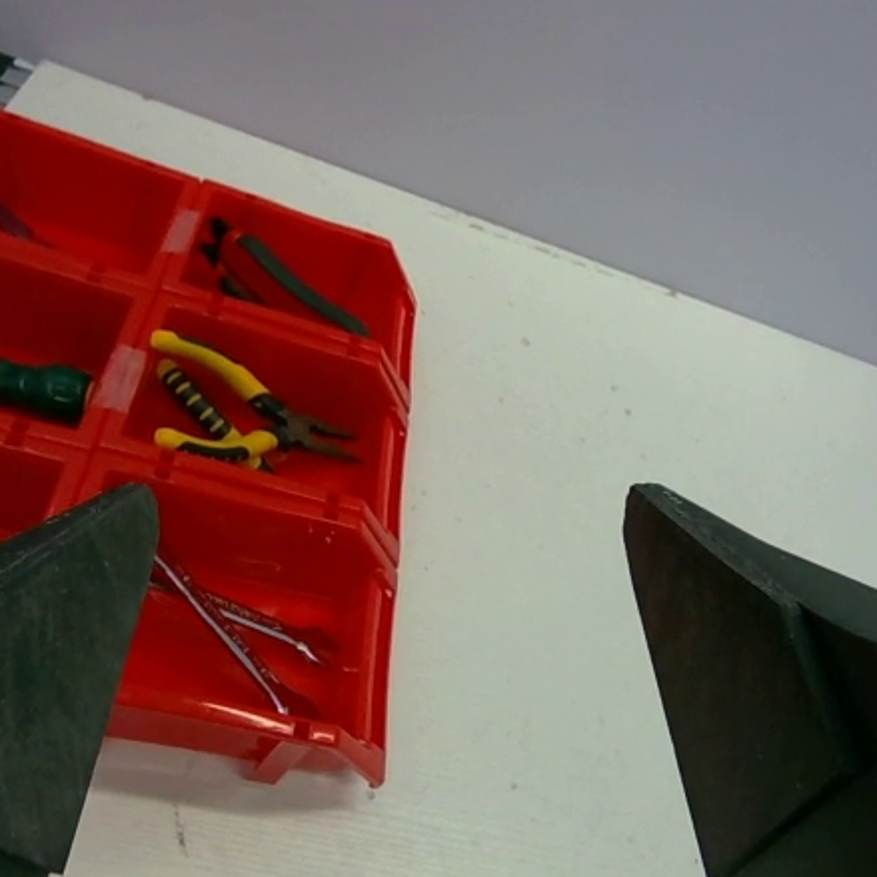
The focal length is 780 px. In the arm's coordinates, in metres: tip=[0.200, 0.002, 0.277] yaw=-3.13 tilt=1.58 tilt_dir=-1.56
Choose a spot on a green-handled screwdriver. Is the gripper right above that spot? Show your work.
Green-handled screwdriver: at (16, 384)
Where the gripper would land: (175, 827)
Error right in the image: about -0.133 m
Error up in the image: about 0.213 m
Image right, in the arm's axes = (cos(yaw), sin(yaw)) = (cos(-3.13), sin(-3.13)) = (-1.000, -0.012)
Image up, in the arm's axes = (-sin(yaw), cos(yaw)) = (0.012, -1.000)
Move = error right * image right + error up * image up = -0.133 * (-1.000, -0.012) + 0.213 * (0.012, -1.000) = (0.136, -0.211) m
Target = tip + move = (0.200, 0.002) + (0.136, -0.211) = (0.336, -0.209) m
Distance to move = sqrt(0.136^2 + (-0.211)^2) = 0.251 m
Lined up (within 0.02 m)? 0.251 >= 0.02, so no
